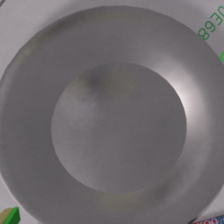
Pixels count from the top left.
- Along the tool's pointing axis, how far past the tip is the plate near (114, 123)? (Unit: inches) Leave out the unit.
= 7.6
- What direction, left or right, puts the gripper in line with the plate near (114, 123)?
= left
